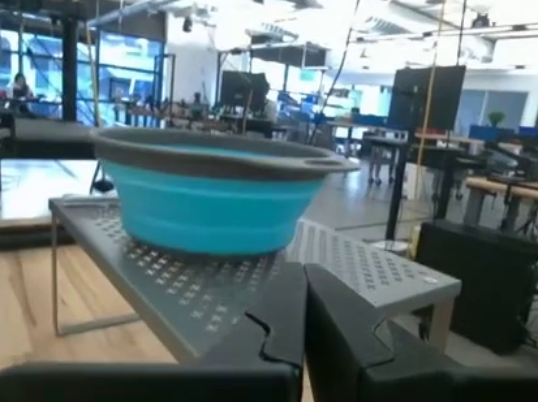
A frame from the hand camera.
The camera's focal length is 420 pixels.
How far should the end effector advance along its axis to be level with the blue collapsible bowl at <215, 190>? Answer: Roughly 15.1 centimetres ahead of the tips.
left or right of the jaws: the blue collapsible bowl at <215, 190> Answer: Should be left.
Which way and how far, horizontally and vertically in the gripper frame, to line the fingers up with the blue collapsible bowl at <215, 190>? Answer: Go 4.4 centimetres to the left and 2.6 centimetres down.
